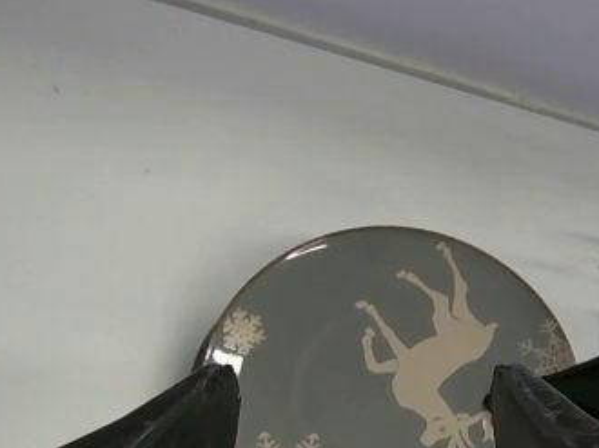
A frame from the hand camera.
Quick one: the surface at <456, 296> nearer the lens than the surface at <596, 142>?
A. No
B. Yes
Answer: B
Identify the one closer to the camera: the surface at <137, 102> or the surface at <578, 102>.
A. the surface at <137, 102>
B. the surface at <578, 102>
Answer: A
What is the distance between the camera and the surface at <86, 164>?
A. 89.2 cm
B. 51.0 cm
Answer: B
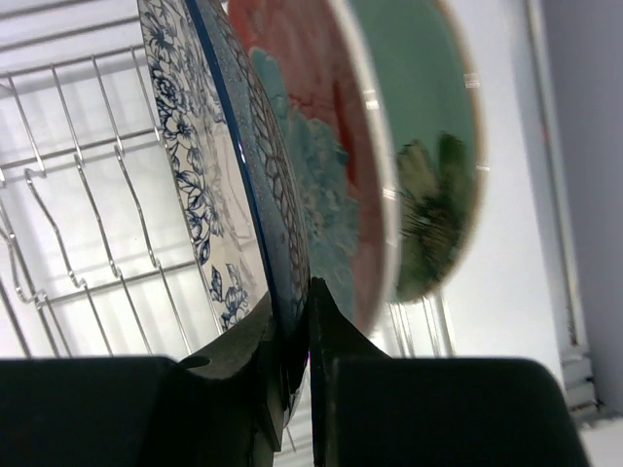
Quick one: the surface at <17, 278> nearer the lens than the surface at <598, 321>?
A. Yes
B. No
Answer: A
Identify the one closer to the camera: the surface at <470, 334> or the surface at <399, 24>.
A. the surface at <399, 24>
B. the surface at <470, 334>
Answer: A
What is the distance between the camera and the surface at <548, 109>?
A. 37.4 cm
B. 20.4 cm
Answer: A
